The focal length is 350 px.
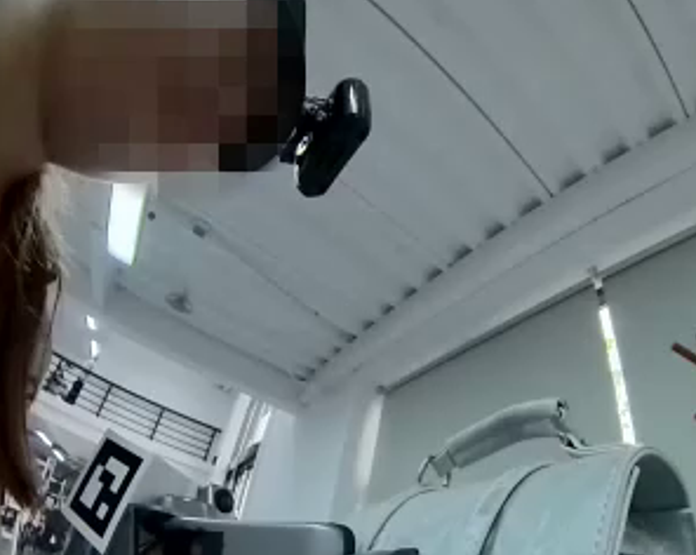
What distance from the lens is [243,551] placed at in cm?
14.1

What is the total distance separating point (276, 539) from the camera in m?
0.14

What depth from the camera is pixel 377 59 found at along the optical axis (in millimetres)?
729

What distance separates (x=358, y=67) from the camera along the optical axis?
0.74 metres
